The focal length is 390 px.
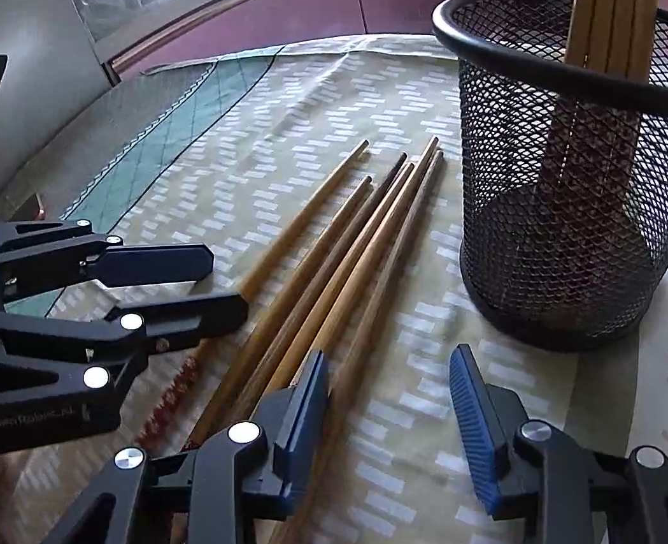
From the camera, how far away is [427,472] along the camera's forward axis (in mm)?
105

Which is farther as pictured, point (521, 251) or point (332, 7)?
point (332, 7)

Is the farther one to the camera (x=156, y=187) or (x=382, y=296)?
(x=156, y=187)

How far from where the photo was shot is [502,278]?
0.114 metres

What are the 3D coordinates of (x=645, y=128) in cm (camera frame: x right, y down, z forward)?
(5.7, -2.7, 5.2)

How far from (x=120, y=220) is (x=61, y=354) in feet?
0.548

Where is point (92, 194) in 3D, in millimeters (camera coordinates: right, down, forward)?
(-205, -62, 279)

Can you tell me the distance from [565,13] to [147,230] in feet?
0.778

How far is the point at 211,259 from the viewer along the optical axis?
17.9 cm

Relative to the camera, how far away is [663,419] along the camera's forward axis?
3.38 inches

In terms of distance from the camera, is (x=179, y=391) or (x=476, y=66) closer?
(x=476, y=66)

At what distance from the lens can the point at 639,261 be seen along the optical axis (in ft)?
0.261

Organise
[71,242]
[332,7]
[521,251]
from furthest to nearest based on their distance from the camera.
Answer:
1. [332,7]
2. [71,242]
3. [521,251]

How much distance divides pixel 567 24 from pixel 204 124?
272 mm

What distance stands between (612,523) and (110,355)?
13.8 cm

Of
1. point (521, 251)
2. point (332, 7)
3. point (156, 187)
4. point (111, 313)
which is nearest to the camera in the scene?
point (521, 251)

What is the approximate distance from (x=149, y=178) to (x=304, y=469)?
0.248 meters

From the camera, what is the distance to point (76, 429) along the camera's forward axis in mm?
82

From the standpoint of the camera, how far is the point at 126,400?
0.491 ft

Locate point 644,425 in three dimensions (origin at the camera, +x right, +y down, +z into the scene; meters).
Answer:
(0.096, 0.050, 0.088)

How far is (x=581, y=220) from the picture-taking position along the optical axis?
76mm

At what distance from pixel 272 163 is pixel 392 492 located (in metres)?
0.187

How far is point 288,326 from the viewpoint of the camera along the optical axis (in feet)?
0.482
